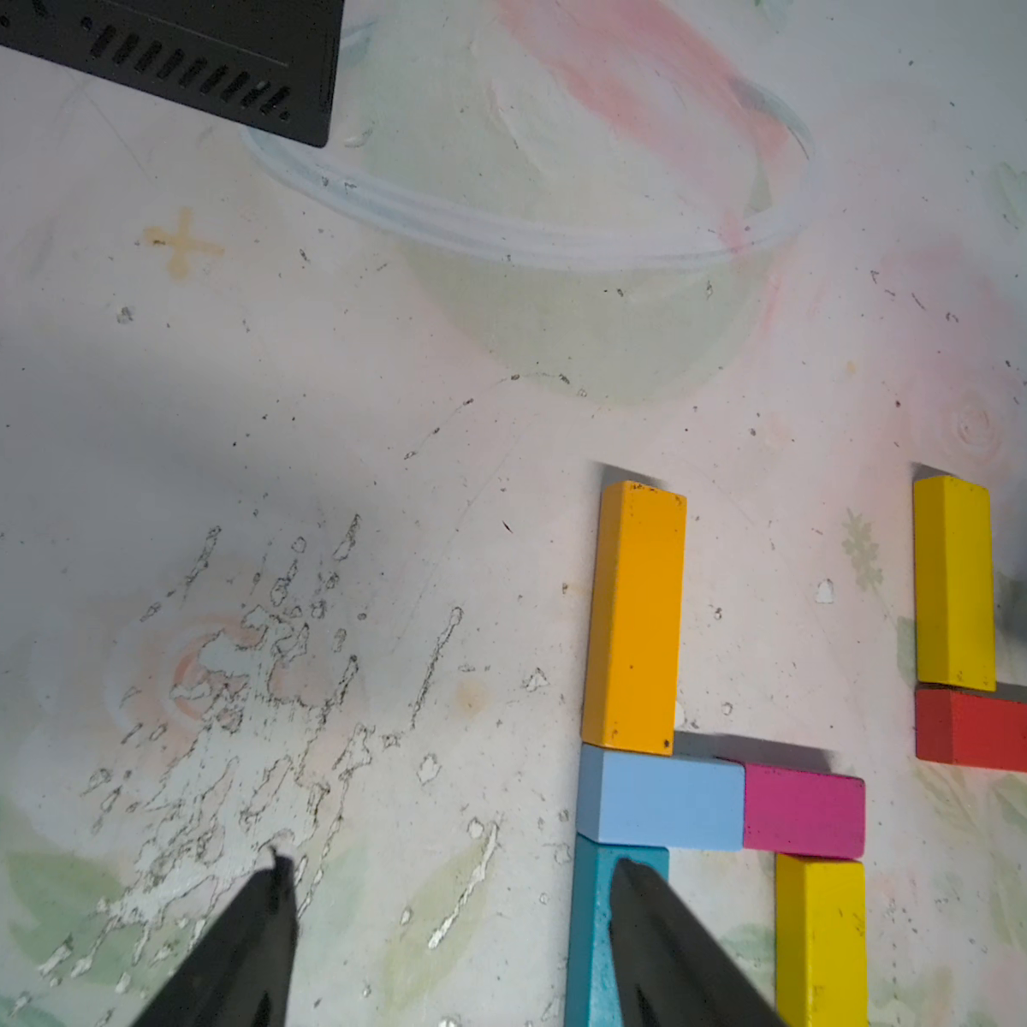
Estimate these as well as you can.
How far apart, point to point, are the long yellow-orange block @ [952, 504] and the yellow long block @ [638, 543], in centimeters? 17.2 centimeters.
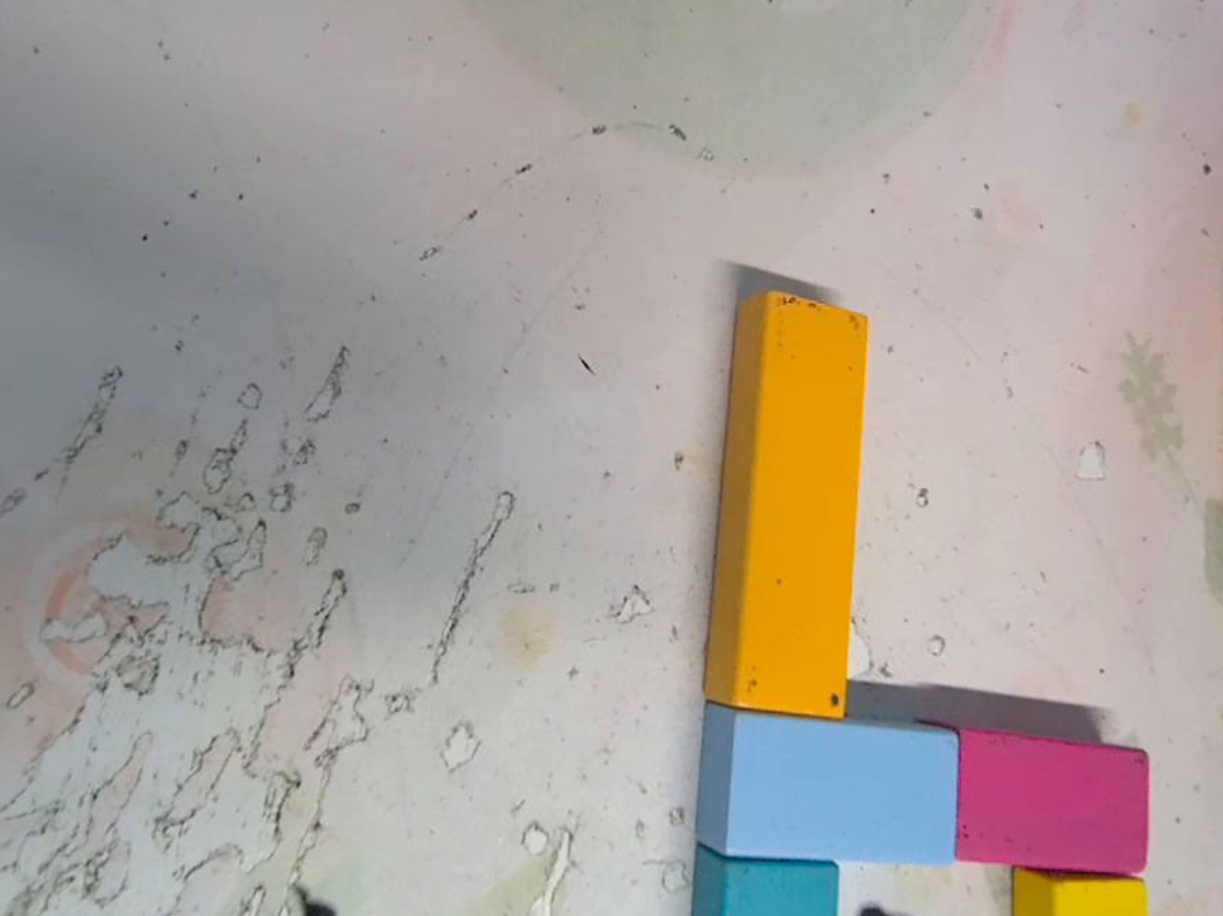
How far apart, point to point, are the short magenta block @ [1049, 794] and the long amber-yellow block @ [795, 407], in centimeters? 10.9 centimeters.
